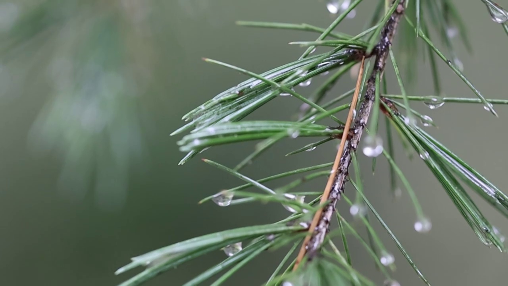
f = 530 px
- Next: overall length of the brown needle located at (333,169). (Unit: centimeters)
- 3.1 centimeters
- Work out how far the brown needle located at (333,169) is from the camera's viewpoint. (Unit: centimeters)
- 7.3 centimeters
